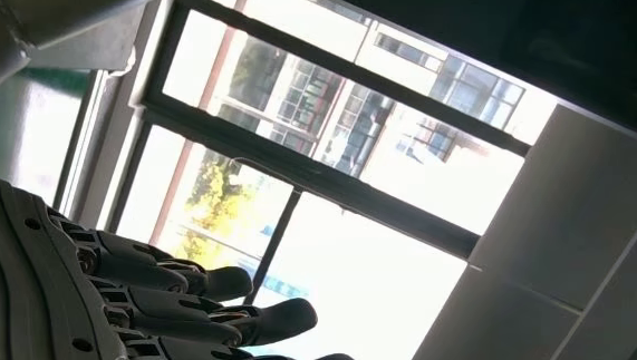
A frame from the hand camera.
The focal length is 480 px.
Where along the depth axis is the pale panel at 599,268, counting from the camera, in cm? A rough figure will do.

270 centimetres

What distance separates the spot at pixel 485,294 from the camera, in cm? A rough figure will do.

277 centimetres

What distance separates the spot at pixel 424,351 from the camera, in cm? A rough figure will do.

284 centimetres

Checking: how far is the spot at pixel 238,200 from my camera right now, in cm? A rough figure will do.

300 centimetres

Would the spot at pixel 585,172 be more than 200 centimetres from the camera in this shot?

Yep

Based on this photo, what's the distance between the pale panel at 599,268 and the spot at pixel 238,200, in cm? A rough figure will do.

211 centimetres

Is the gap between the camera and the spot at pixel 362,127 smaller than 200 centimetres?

Nope

